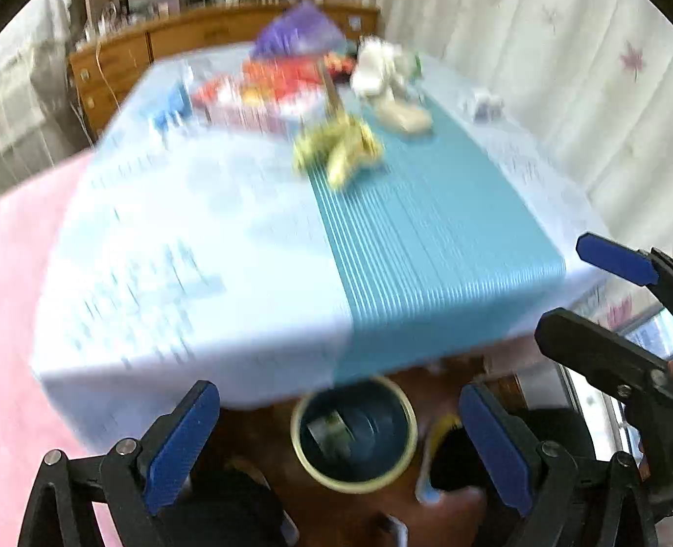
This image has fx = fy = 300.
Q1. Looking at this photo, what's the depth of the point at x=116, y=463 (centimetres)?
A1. 5.3 cm

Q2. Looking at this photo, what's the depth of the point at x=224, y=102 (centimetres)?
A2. 25.0 cm

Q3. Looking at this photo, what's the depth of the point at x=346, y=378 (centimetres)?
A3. 25.9 cm

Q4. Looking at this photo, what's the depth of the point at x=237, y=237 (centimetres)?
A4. 20.2 cm

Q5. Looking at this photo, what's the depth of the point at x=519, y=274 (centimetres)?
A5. 21.9 cm

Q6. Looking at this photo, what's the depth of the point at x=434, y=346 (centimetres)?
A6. 25.3 cm

